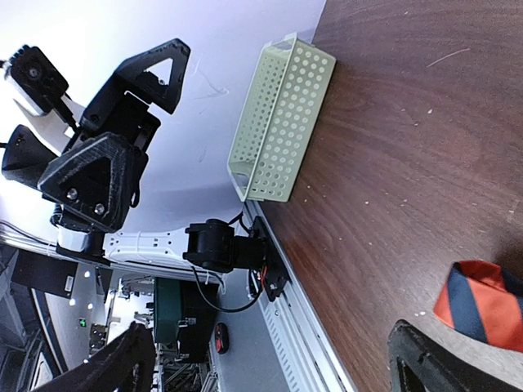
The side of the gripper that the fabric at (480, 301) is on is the right.
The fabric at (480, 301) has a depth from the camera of 116 millimetres.
